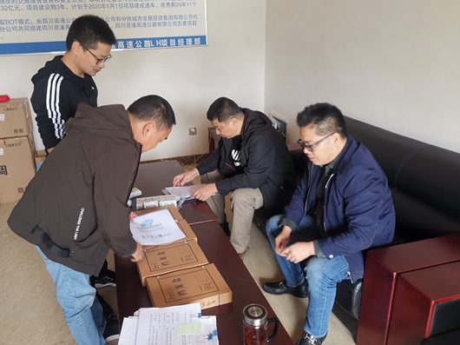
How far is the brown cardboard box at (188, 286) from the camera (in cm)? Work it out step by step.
Edges: (151, 302), (227, 284)
Actual size ≈ 33.2 cm
Size in the image = sqrt((227 - 151)^2 + (302 - 284)^2) = 78 px
Focal length ≈ 360 px
Depth = focal length * actual size / size in the image = 360 * 33.2 / 78 = 153.2 cm
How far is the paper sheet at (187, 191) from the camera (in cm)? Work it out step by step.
Edges: (165, 189), (205, 185)
Actual size ≈ 28.2 cm
Size in the image = sqrt((205 - 165)^2 + (189 - 185)^2) = 40 px
Depth = focal length * actual size / size in the image = 360 * 28.2 / 40 = 253.8 cm
